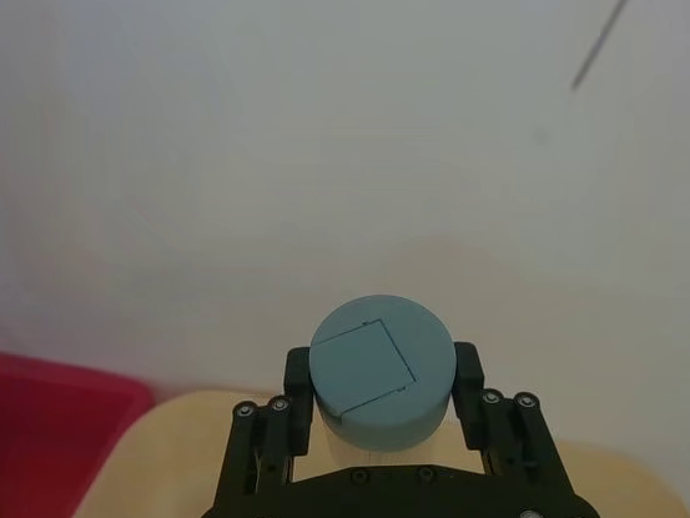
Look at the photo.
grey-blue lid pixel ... column 379, row 375
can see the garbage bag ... no
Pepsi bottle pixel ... can't see any Pepsi bottle
